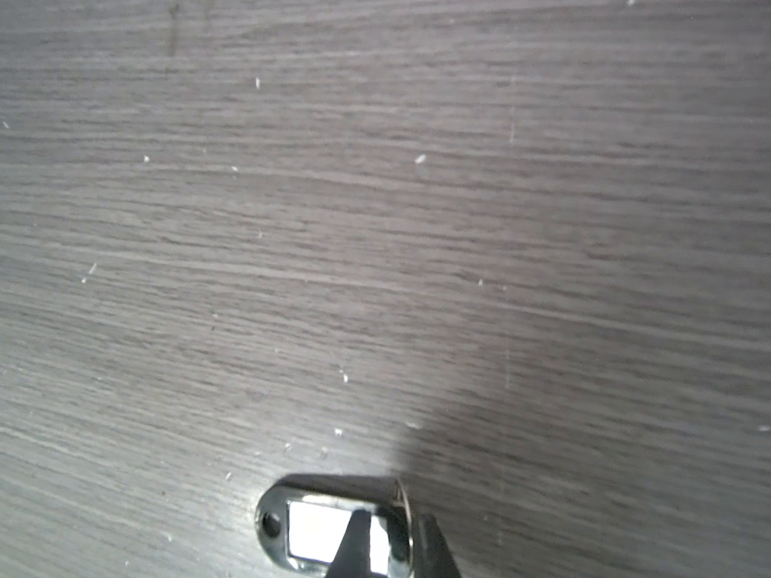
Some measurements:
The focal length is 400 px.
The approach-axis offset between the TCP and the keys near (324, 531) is 0.4 in.
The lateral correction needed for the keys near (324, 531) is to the left.
